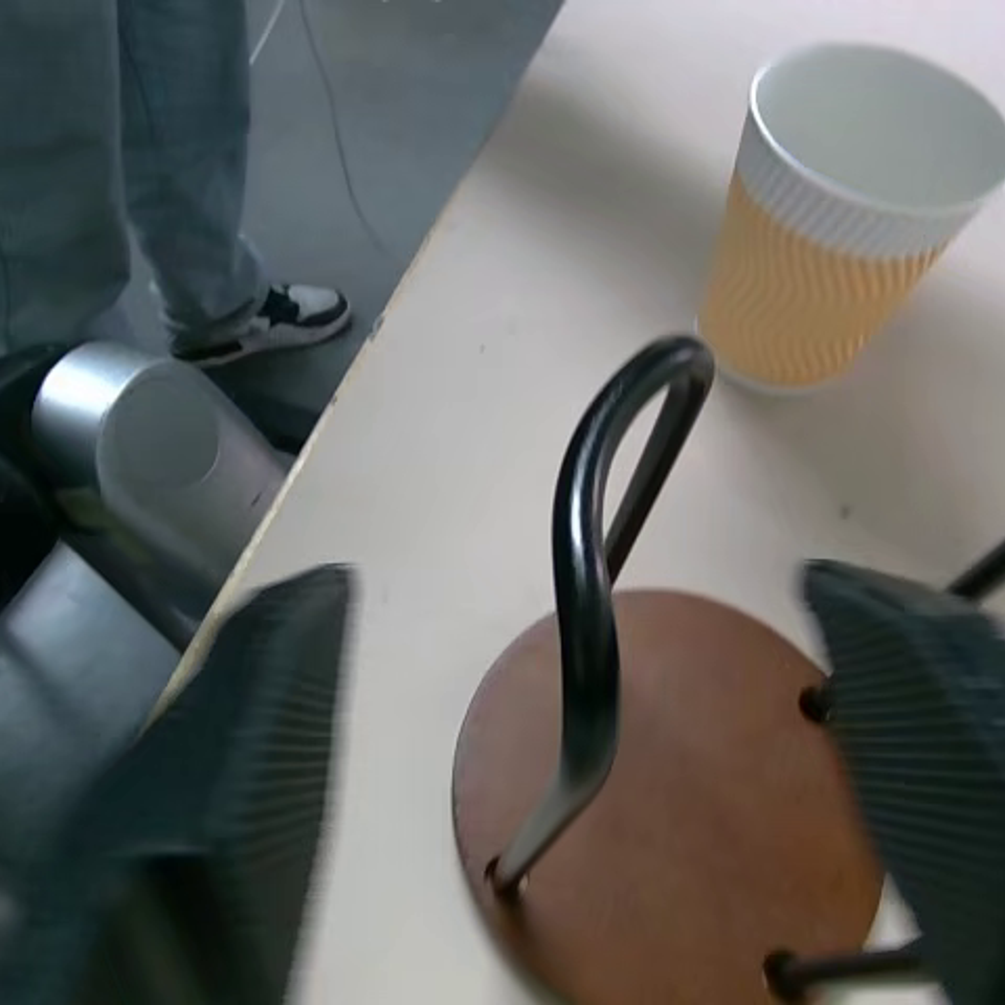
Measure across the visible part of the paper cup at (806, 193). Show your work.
True span ≈ 6.3 cm
Edge pixels: (742, 139), (913, 283)
Span in the image = √((913 - 742)² + (283 - 139)²) = 224 px
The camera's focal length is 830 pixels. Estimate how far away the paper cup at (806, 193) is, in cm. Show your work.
Depth = focal length · true span / span in the image = 830 · 6.3 / 224 = 23.3 cm
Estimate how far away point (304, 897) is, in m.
0.074
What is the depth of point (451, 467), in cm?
25.6
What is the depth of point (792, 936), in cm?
19.0
